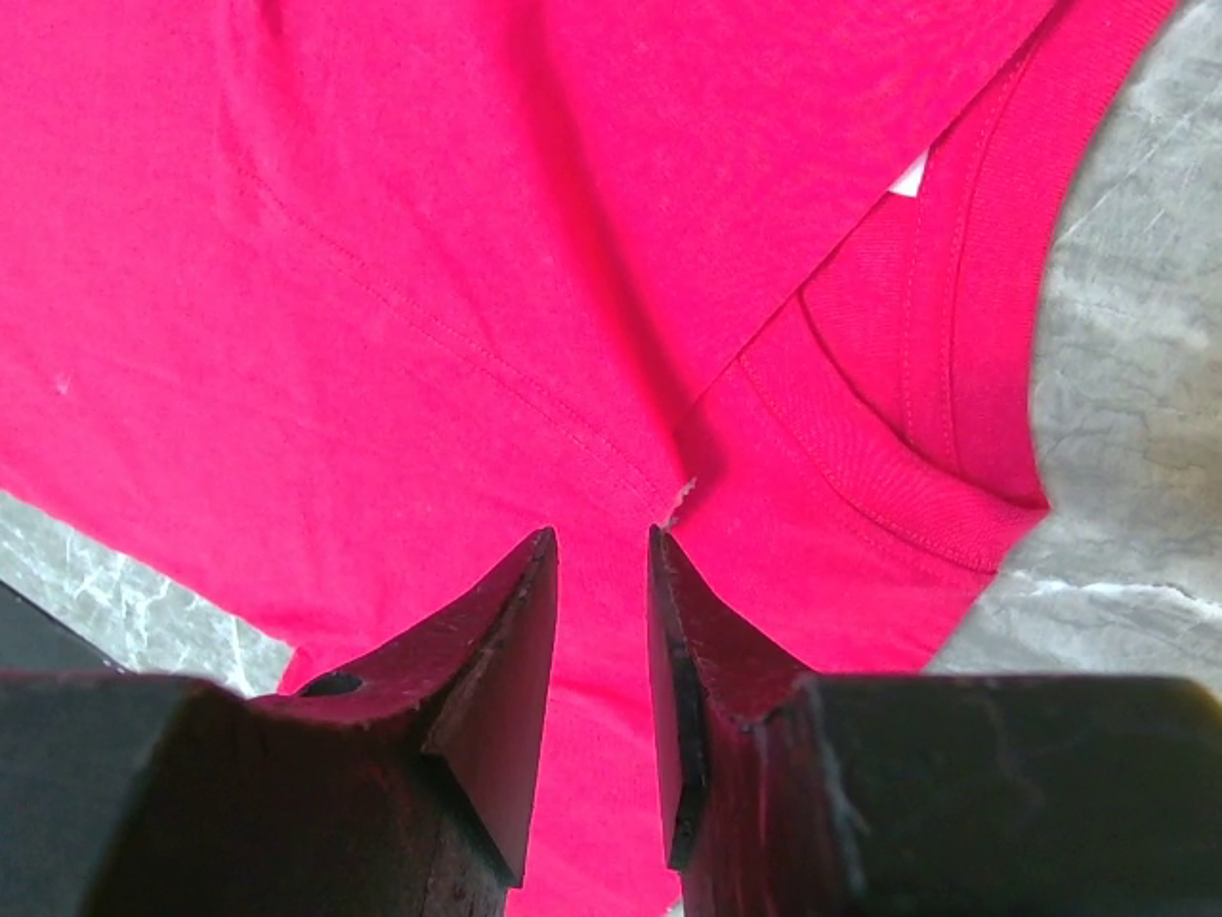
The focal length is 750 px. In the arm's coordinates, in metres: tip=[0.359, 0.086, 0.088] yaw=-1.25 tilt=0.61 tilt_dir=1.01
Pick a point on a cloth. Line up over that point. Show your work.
Cloth: pixel (388, 287)
Spot straight below the gripper: (716, 423)
Error right in the image ~ -0.108 m
Error up in the image ~ 0.030 m
Image right, in the arm's axes = (cos(yaw), sin(yaw)) = (cos(-1.25), sin(-1.25)) = (0.315, -0.949)
Image up, in the arm's axes = (-sin(yaw), cos(yaw)) = (0.949, 0.315)
Move = error right * image right + error up * image up = -0.108 * (0.315, -0.949) + 0.030 * (0.949, 0.315) = (-0.006, 0.112) m
Target = tip + move = (0.359, 0.086) + (-0.006, 0.112) = (0.353, 0.198) m
Length of the move = sqrt((-0.006)**2 + 0.112**2) = 0.112 m
Lined up already (within 0.02 m)? 0.112 >= 0.02, so no
